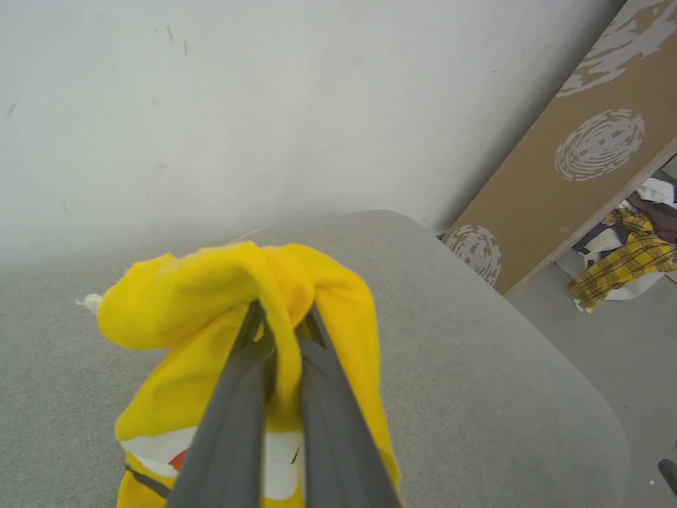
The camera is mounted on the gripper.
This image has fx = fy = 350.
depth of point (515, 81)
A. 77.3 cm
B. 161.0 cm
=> A
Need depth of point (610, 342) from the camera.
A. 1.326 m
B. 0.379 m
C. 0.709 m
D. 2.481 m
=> A
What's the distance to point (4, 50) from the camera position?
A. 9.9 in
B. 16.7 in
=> A
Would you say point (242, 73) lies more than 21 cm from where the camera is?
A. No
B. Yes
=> B
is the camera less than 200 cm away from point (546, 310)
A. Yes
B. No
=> A
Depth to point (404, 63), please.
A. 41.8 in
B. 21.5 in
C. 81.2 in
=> B
